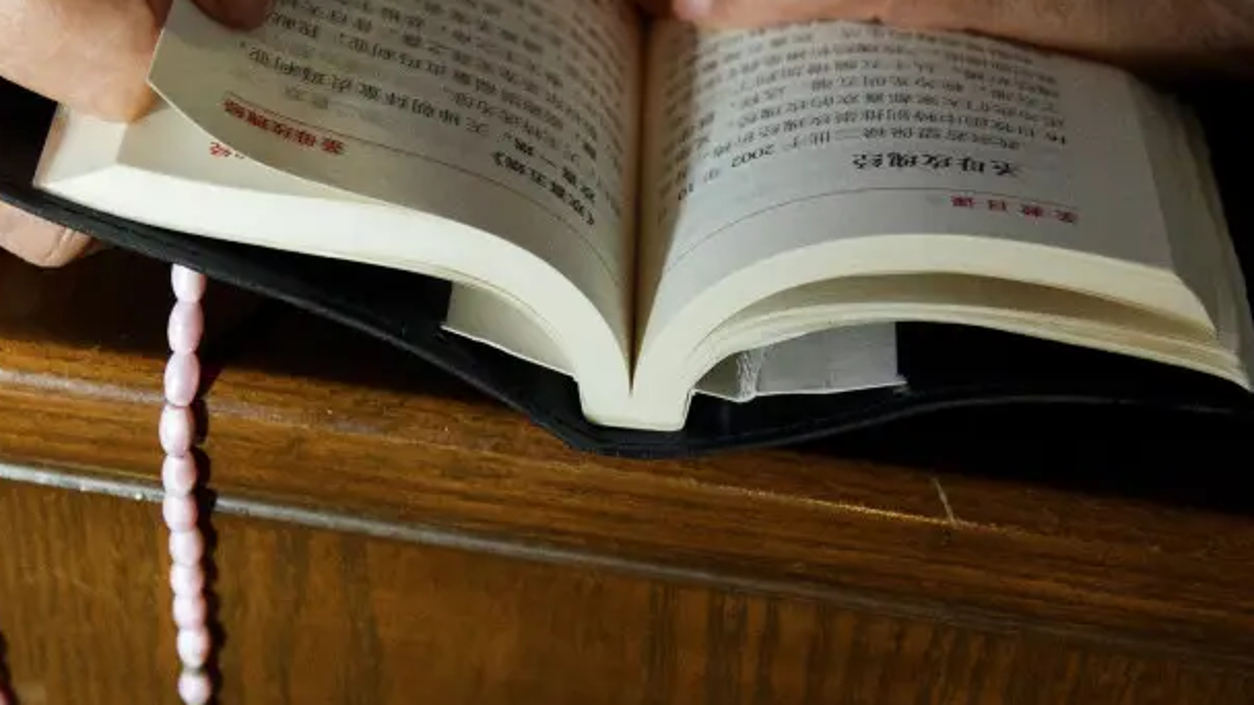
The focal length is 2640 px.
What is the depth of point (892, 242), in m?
0.38
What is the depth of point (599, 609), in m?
0.43
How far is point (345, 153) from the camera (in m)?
0.38
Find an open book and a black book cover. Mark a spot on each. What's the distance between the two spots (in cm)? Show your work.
Open book: pixel (648, 147), depth: about 43.0 cm
Black book cover: pixel (535, 388), depth: about 39.4 cm
Gap across the image: about 4.2 cm
Depth gap = 43.0 - 39.4 = 3.6 cm
Total distance = sqrt(gap across the image^2 + depth gap^2) = sqrt(4.2^2 + 3.6^2) = 5.5 cm
